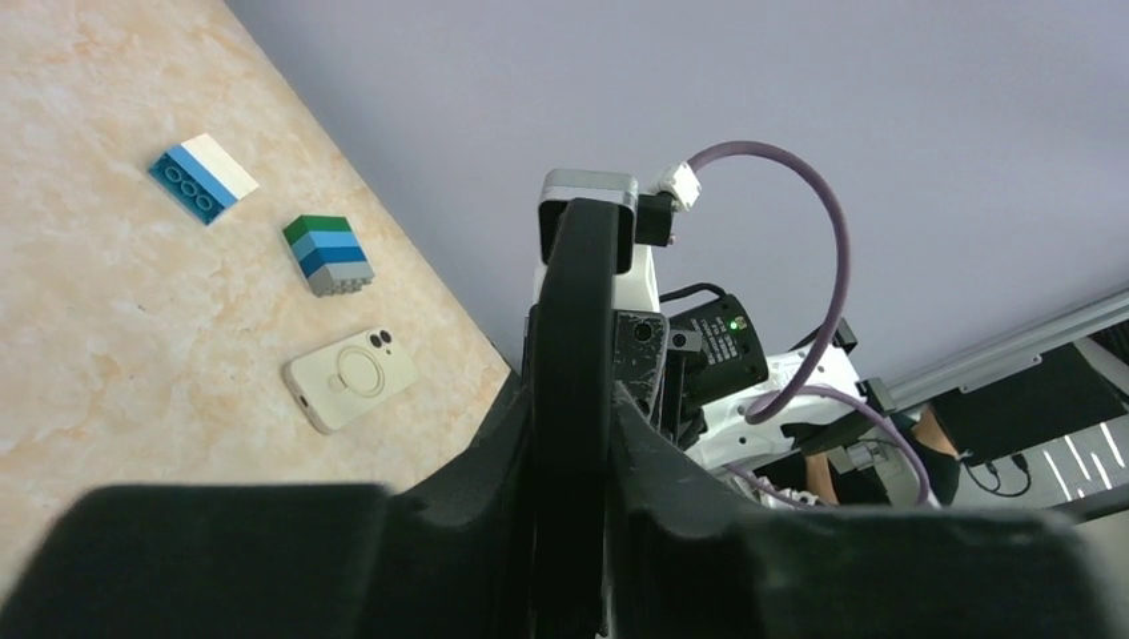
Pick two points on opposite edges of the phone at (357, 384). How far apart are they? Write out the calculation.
True size ≈ 7.4 cm
Edges: (332, 345), (372, 408)
Size in the image = √((372 − 332)² + (408 − 345)²) = 75 px
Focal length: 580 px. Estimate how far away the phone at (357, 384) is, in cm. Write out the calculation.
Depth = focal length × true size ÷ size in the image = 580 × 7.4 ÷ 75 = 57.2 cm
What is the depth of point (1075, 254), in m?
0.707
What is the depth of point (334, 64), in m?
0.770
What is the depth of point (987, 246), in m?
0.722
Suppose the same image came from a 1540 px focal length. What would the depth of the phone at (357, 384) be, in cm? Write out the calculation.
Depth = focal length × true size ÷ size in the image = 1540 × 7.4 ÷ 75 = 151.9 cm
